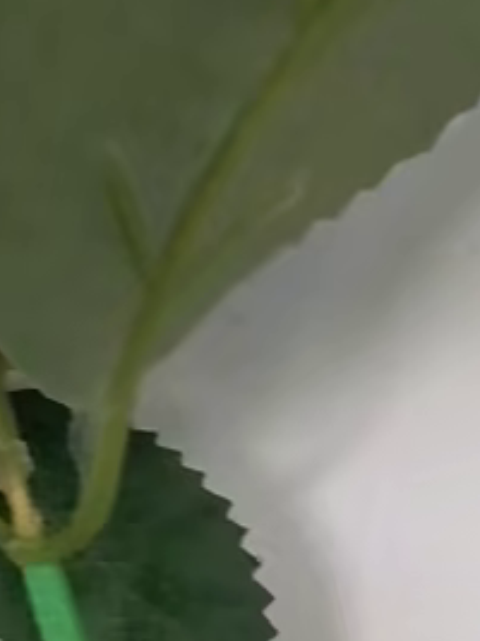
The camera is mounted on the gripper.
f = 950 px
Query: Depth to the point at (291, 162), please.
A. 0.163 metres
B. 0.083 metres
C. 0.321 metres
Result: B
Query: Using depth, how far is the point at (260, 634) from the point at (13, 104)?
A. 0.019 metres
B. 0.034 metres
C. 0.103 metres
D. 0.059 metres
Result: D
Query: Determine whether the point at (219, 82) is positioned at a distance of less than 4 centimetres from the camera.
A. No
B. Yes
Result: A
